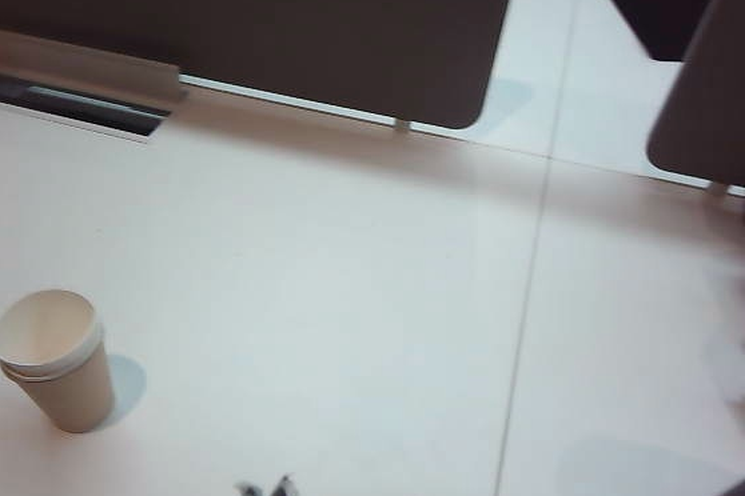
the cup len: 12 cm
grip width for the cup: 7 cm
